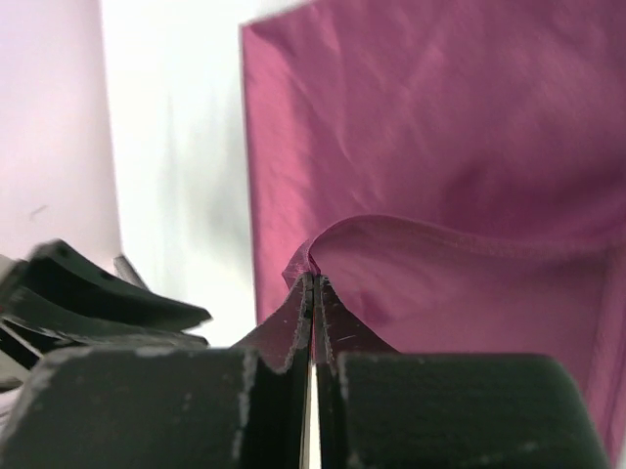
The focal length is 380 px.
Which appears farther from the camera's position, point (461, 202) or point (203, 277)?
point (203, 277)

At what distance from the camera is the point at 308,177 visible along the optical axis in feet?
0.853

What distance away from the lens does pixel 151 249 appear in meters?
0.589

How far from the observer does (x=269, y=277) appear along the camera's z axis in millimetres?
309

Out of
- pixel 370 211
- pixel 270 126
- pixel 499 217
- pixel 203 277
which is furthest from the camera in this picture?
pixel 203 277

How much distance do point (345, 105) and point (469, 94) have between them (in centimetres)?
7.8

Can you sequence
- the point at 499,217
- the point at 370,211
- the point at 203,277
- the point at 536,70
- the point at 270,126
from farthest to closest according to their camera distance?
1. the point at 203,277
2. the point at 270,126
3. the point at 370,211
4. the point at 499,217
5. the point at 536,70

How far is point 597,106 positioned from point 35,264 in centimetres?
31.6

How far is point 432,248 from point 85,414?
0.183 metres

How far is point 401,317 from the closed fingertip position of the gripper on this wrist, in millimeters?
84

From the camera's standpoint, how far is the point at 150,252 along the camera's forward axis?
1.952ft

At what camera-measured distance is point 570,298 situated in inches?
6.14

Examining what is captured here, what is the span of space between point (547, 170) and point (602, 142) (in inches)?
0.80

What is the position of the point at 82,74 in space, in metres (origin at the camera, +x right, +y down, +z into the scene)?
(-0.369, -0.255, 0.594)

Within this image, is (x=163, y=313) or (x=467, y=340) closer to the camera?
(x=467, y=340)

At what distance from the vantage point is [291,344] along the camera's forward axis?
0.080 meters

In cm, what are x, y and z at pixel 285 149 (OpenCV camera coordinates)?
(-2.3, -6.2, 27.2)

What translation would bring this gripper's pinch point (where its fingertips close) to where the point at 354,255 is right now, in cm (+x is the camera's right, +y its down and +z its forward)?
(2.3, -0.6, 7.9)

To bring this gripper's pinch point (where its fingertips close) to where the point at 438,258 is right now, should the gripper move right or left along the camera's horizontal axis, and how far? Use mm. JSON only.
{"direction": "right", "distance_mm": 63}

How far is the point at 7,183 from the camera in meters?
0.596

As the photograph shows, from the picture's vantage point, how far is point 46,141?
23.74 inches

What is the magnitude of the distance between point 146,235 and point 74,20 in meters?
0.335

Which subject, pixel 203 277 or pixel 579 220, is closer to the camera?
pixel 579 220

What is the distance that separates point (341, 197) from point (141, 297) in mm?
169

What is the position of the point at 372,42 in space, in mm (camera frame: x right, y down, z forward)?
(29, -104, 204)

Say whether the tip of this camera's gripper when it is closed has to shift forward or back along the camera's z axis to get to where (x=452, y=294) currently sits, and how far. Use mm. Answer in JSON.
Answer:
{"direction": "forward", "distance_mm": 42}

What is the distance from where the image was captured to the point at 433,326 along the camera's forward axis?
201mm
